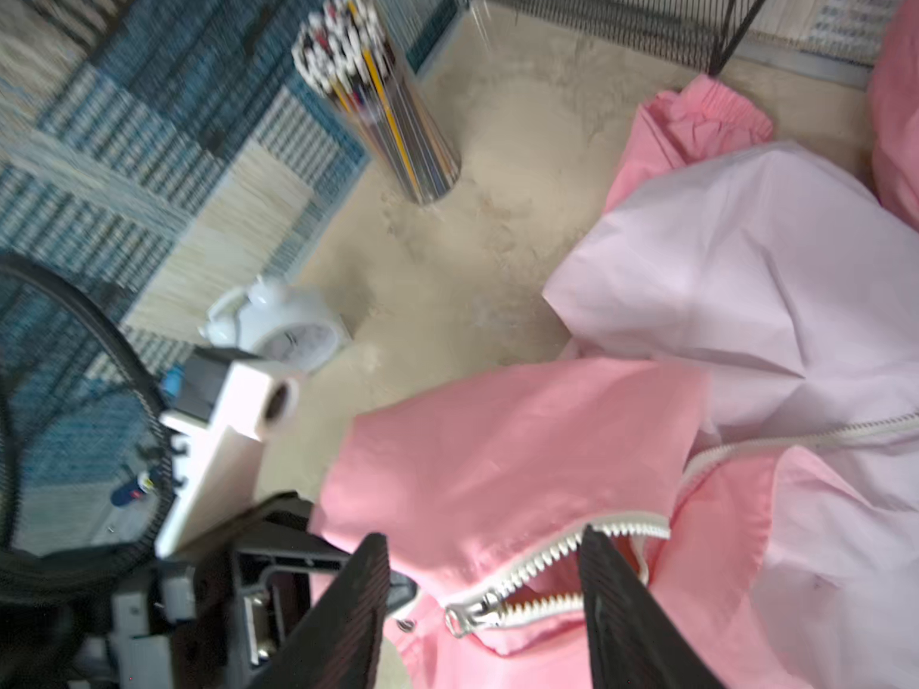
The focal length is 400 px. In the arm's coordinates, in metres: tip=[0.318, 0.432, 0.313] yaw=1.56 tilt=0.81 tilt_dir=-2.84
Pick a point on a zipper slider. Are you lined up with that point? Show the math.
Zipper slider: at (465, 617)
Where the gripper would land if lowered vertically: (581, 488)
Gap right in the image ≈ -0.034 m
Gap up in the image ≈ -0.036 m
Image right, in the arm's axes = (cos(yaw), sin(yaw)) = (cos(1.56), sin(1.56)) = (0.011, 1.000)
Image up, in the arm's axes = (-sin(yaw), cos(yaw)) = (-1.000, 0.011)
Move = gap right × image right + gap up × image up = -0.034 × (0.011, 1.000) + (-0.036) × (-1.000, 0.011) = (0.036, -0.034) m
Target = tip + move = (0.318, 0.432) + (0.036, -0.034) = (0.354, 0.398) m
Length of the move = √(0.036² + (-0.034)²) = 0.050 m
Lined up (within 0.02 m)? 0.050 ≥ 0.02, so no
